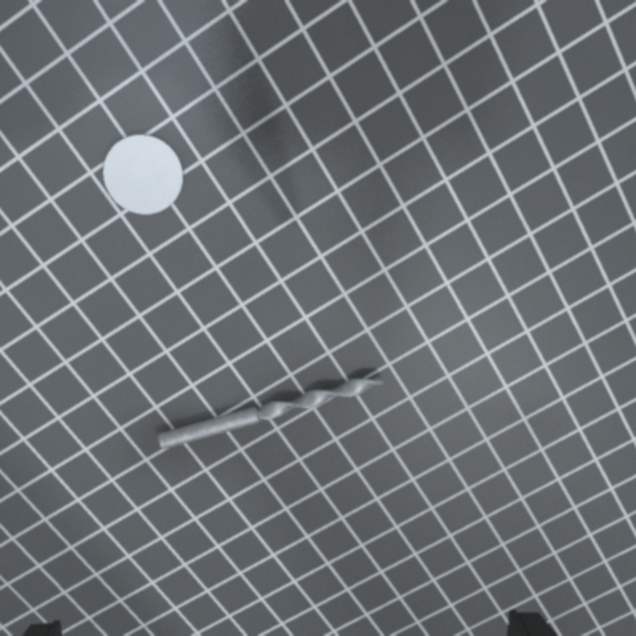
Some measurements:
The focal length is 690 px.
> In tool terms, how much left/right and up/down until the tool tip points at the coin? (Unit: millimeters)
39 millimeters left, 70 millimeters up
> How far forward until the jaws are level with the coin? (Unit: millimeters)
roughly 99 millimeters
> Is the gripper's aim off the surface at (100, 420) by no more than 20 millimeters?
no
